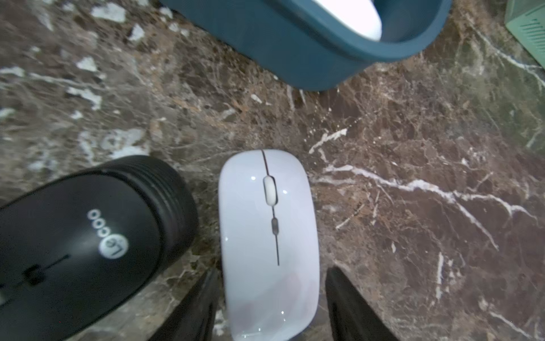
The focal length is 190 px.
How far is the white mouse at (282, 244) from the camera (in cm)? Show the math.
True size: about 5.6 cm
Edges: (221, 248), (317, 242)
Size in the image = sqrt((317 - 221)^2 + (248 - 242)^2) = 96 px
Depth = focal length * true size / size in the image = 190 * 5.6 / 96 = 11.1 cm
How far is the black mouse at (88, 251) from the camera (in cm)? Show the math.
True size: about 5.4 cm
Edges: (54, 181), (115, 307)
Size in the image = sqrt((115 - 54)^2 + (307 - 181)^2) = 140 px
Depth = focal length * true size / size in the image = 190 * 5.4 / 140 = 7.3 cm
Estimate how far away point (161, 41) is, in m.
0.113
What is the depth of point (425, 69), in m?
0.181
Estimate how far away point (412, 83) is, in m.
0.175
